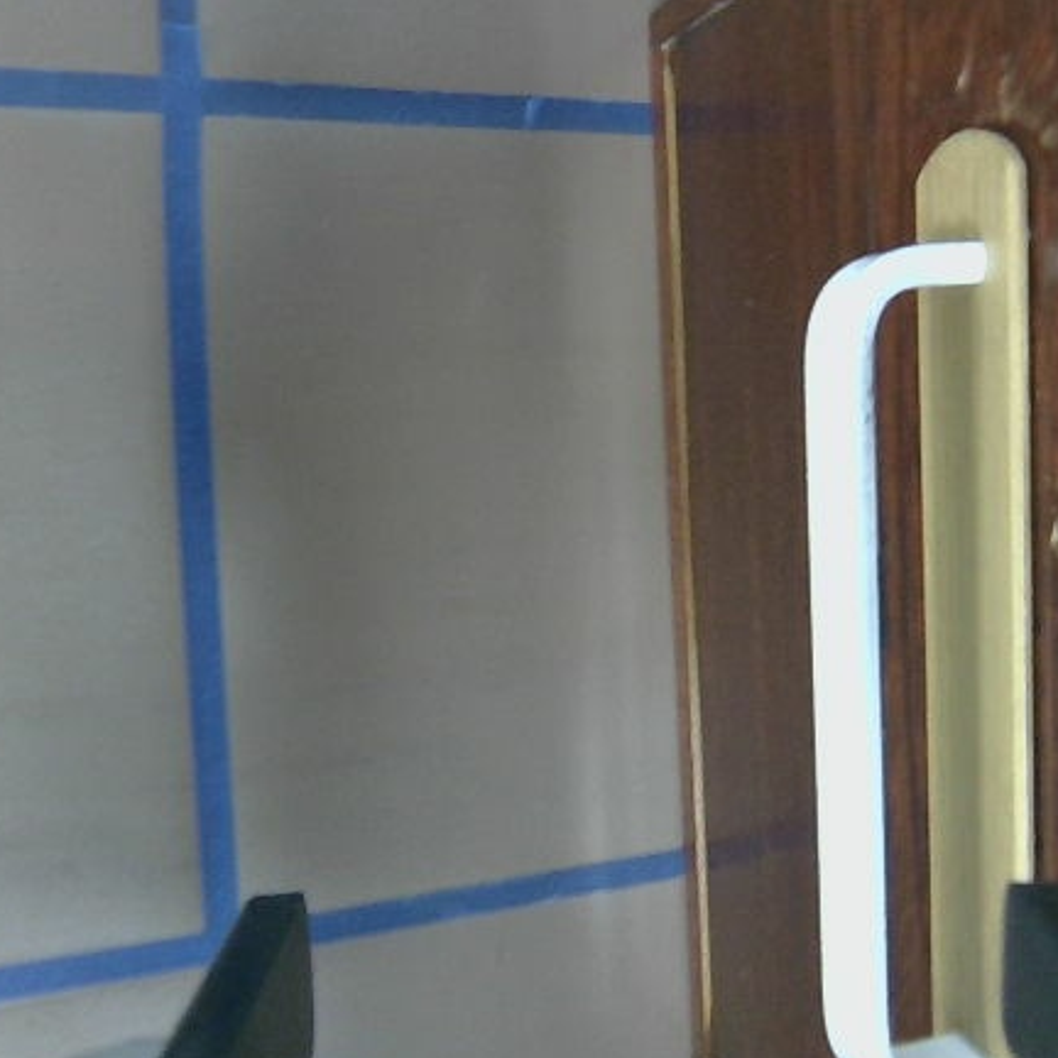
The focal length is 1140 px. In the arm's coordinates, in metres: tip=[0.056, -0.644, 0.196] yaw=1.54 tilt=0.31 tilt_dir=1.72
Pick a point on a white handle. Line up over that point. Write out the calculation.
White handle: pixel (838, 341)
Spot straight below the gripper: (415, 664)
Offset right in the picture ≈ 0.053 m
Offset up in the picture ≈ 0.084 m
Picture right, in the arm's axes = (cos(yaw), sin(yaw)) = (cos(1.54), sin(1.54)) = (0.031, 1.000)
Picture up, in the arm's axes = (-sin(yaw), cos(yaw)) = (-1.000, 0.031)
Move = offset right · picture right + offset up · picture up = 0.053 · (0.031, 1.000) + 0.084 · (-1.000, 0.031) = (-0.082, 0.056) m
Target = tip + move = (0.056, -0.644) + (-0.082, 0.056) = (-0.026, -0.588) m
Length of the move = √((-0.082)² + 0.056²) = 0.099 m
Lined up before the move (within 0.02 m)? 0.099 ≥ 0.02, so no
